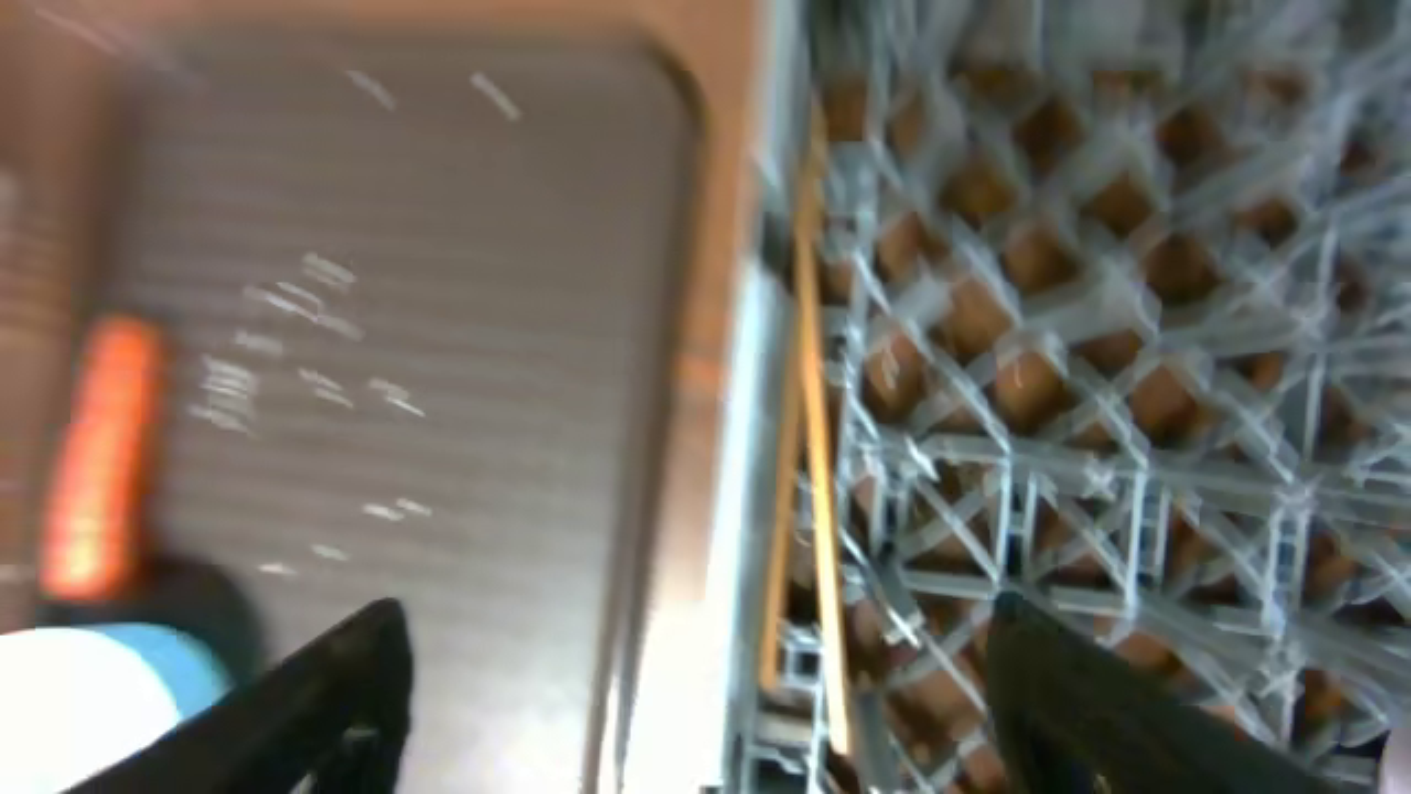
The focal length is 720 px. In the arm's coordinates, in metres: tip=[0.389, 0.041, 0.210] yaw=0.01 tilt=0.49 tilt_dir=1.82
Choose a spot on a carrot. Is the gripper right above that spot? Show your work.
Carrot: pixel (91, 550)
Going straight down, the gripper lands at: (752, 528)
Gap right in the picture ≈ -0.314 m
Gap up in the picture ≈ -0.030 m
Picture right, in the arm's axes = (cos(yaw), sin(yaw)) = (cos(0.01), sin(0.01)) = (1.000, 0.010)
Picture up, in the arm's axes = (-sin(yaw), cos(yaw)) = (-0.010, 1.000)
Move = gap right × picture right + gap up × picture up = -0.314 × (1.000, 0.010) + (-0.030) × (-0.010, 1.000) = (-0.314, -0.033) m
Target = tip + move = (0.389, 0.041) + (-0.314, -0.033) = (0.075, 0.008) m
Length of the move = √((-0.314)² + (-0.033)²) = 0.316 m
Lined up (within 0.02 m)? 0.316 ≥ 0.02, so no
